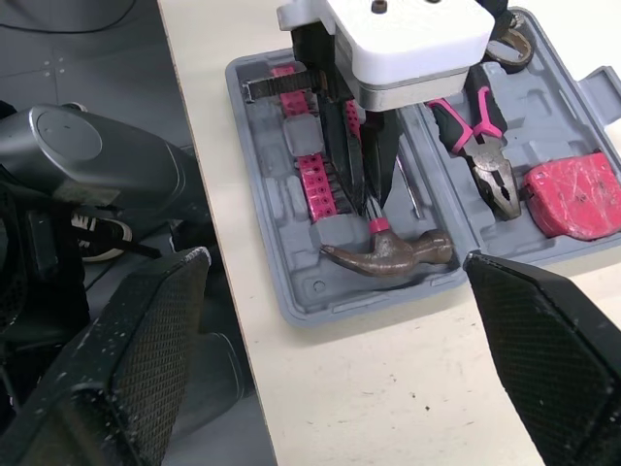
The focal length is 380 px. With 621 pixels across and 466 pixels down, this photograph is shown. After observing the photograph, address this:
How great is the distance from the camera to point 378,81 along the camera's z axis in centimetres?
12.1

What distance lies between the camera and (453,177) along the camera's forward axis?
0.808 ft

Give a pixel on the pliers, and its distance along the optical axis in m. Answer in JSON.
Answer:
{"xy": [479, 145], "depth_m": 0.256}

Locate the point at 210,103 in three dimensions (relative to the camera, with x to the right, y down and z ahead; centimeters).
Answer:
(-7.6, -10.1, 28.4)

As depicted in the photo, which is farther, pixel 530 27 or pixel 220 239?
pixel 530 27

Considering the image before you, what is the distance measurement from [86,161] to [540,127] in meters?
0.374

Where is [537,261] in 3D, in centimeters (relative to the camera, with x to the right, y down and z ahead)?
(13.7, 1.5, 22.7)

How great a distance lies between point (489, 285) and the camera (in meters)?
0.092

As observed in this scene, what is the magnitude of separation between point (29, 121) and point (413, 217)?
31.8cm

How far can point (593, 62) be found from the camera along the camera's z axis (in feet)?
1.000

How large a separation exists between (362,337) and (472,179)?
0.126 m

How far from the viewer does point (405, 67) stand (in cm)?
11.8

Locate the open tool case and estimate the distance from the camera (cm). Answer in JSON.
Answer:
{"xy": [300, 291], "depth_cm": 23.3}

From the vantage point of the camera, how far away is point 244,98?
27.2 cm

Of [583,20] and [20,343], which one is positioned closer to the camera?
[20,343]

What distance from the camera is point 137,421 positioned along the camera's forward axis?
0.199ft

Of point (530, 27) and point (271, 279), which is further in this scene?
point (530, 27)

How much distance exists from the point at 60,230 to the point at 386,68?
0.277m

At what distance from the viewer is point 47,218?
27.4cm
